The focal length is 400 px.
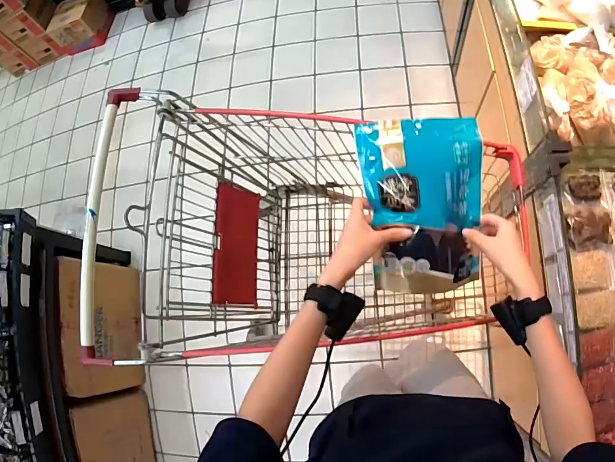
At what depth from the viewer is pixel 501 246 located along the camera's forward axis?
19.34 inches

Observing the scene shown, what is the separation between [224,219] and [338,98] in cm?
105.9

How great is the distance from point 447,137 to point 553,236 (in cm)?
32.9

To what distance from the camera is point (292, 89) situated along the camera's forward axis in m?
1.798

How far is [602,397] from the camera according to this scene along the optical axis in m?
0.584

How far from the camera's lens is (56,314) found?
117.2 centimetres

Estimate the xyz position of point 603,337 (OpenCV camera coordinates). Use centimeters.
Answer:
(56.6, 20.9, 60.7)

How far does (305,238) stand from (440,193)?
600 mm

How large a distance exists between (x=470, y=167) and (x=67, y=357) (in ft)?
4.426

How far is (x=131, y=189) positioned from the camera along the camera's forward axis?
73.96 inches

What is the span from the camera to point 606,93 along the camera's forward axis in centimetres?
60.5

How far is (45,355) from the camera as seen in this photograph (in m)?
1.107

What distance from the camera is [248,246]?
946 mm

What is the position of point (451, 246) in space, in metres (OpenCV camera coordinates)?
(0.231, 0.025, 0.621)

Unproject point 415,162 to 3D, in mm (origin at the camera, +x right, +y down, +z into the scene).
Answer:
(153, -100, 558)

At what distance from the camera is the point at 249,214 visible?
37.54 inches
